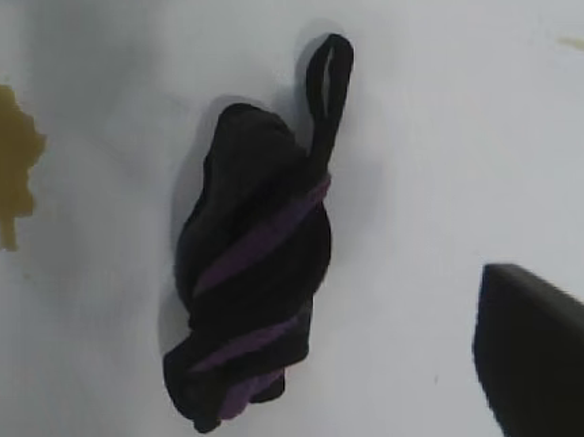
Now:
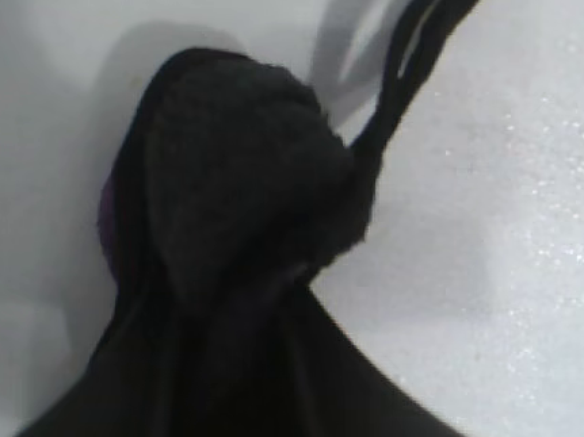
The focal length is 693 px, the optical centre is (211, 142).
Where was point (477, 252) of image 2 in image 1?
[235, 41]
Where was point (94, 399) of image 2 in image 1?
on the gripper
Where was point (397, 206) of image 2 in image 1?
[193, 25]
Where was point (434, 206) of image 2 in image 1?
[210, 22]
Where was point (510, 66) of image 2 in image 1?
out of view
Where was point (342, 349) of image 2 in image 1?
on the gripper
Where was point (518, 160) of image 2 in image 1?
out of view
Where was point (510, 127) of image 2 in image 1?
out of view
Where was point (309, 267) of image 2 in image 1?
on the gripper
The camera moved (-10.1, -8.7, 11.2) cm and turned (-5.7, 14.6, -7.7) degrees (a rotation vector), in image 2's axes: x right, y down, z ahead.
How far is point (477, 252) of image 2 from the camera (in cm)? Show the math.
In image 1: (235, 41)
Lens distortion: small
With the camera's turn undone = (235, 41) rotated by (5.7, -14.6, 7.7) degrees = (74, -42)
Shift in x = 74 − 477 = -403 px
Pixels from centre = 74 − 211 = -137 px
Depth = (focal length × move right − pixels from centre × move ahead) ÷ shift = (693 × (-10.1) − (-137) × 11.2) ÷ (-403) = (-6999.3 − (-1534.4)) ÷ (-403) = -5464.9 ÷ (-403) = 13.6 cm
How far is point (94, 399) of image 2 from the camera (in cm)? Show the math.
In image 1: it moves with the camera, so can't triangulate
Depth by eye ≈ 7.9 cm
